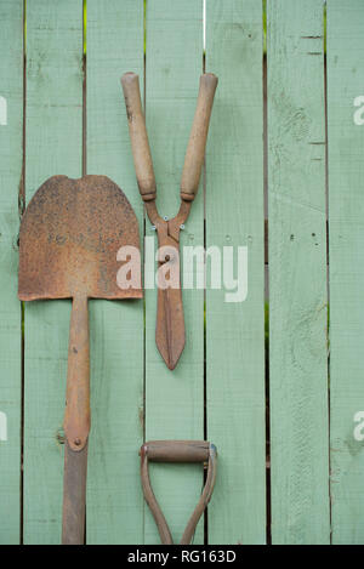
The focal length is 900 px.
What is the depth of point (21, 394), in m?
1.376
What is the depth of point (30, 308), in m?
1.384
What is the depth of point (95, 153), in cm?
139.2
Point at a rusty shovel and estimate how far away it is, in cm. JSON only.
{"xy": [77, 274], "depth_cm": 135.5}
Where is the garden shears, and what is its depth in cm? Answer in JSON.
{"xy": [165, 226], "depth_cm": 136.5}
